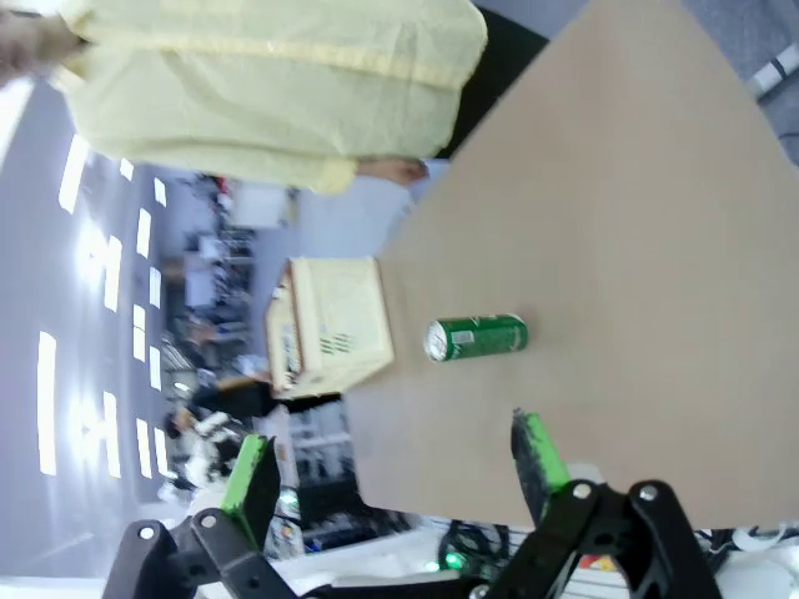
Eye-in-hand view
1. Before I pick it up, is the green can near (477, 337) wider than 30 mm? Reply YES or NO.
YES
2. distance camera the table near (624, 226)
433 mm
3. For the log: distance between the table near (624, 226) and the green can near (477, 337)?
217 mm
